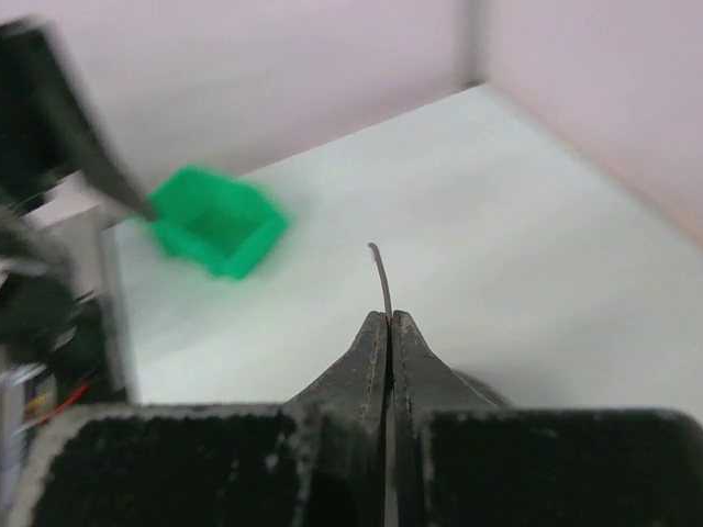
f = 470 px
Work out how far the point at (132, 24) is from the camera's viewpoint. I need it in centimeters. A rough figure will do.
66 centimeters
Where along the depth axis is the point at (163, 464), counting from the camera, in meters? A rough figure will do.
0.03 meters
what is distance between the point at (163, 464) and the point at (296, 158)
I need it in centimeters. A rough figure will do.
82 centimeters
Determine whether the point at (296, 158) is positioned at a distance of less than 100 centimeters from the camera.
Yes
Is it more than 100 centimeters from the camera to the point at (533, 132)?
No
